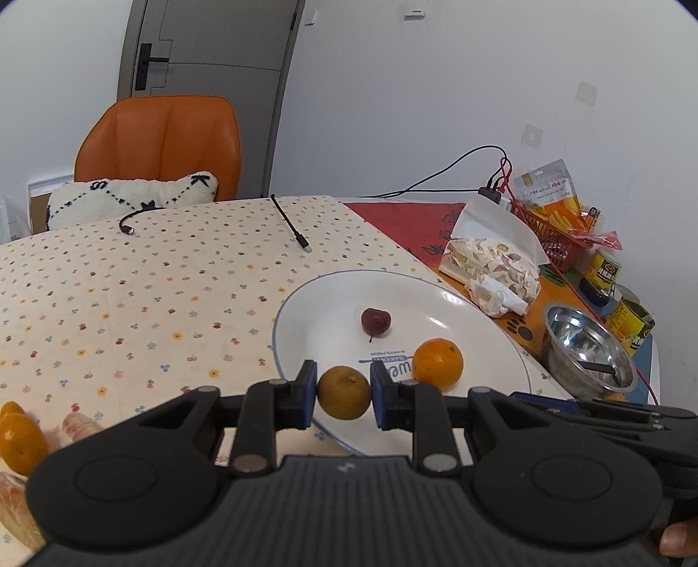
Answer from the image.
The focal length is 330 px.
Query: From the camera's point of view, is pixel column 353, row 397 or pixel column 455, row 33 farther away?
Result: pixel column 455, row 33
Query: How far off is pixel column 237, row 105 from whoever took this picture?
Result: 1433 mm
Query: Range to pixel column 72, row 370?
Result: 181 mm
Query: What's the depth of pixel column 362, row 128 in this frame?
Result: 1152 mm
